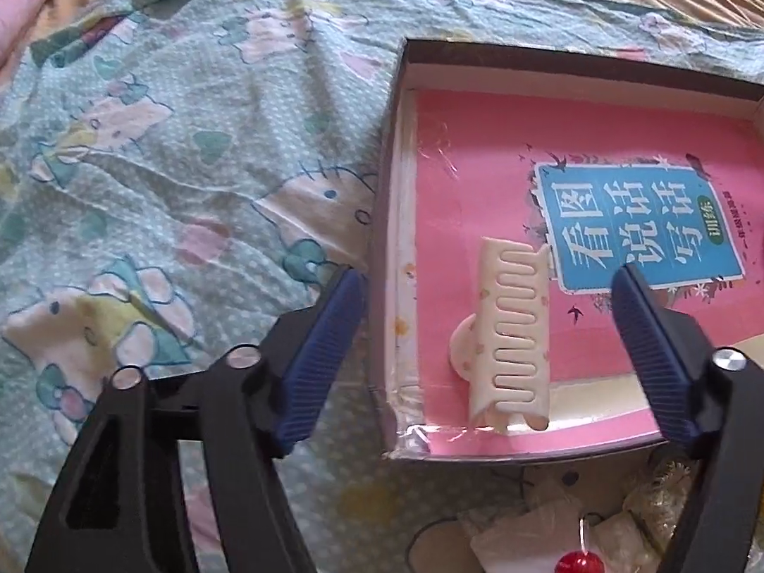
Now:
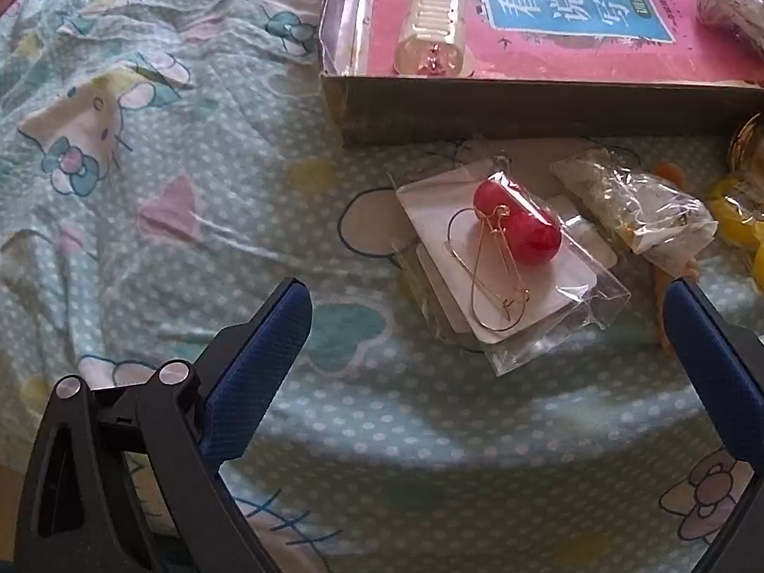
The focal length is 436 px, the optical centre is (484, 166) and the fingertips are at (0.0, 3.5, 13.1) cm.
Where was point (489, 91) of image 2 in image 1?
[573, 458]
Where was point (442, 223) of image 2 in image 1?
out of view
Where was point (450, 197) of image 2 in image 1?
[525, 551]
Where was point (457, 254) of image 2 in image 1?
out of view
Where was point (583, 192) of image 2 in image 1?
[649, 520]
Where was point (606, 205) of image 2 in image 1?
[669, 539]
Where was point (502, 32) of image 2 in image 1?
[572, 296]
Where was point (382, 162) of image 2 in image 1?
[445, 487]
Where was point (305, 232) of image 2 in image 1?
[372, 564]
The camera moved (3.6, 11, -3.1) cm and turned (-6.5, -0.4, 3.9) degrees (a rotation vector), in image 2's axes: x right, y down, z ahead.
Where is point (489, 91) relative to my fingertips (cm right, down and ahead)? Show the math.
In image 1: (573, 458)
Lens distortion: too large to triangulate
Depth ≈ 16.4 cm
Right of the camera = (x - centre x) · depth / focal length = (489 - 484) · 16.4 / 436 = 0.2 cm
Down from the camera = (y - centre y) · depth / focal length = (91 - 166) · 16.4 / 436 = -2.8 cm
Offset = (right, down, depth) - fingertips = (0.2, -2.8, 16.4) - (0.0, 3.5, 13.1) = (0.2, -6.3, 3.3) cm
Would closing now pinch that exact spot? no
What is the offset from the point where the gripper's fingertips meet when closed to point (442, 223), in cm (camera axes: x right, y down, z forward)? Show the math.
In image 1: out of view, so can't triangulate
Depth ≈ 14.1 cm
Right of the camera = (x - centre x) · depth / focal length = (442 - 484) · 14.1 / 436 = -1.4 cm
Down from the camera = (y - centre y) · depth / focal length = (223 - 166) · 14.1 / 436 = 1.8 cm
Offset = (right, down, depth) - fingertips = (-1.4, 1.8, 14.1) - (0.0, 3.5, 13.1) = (-1.4, -1.7, 1.0) cm
Would closing now pinch that exact spot? maybe
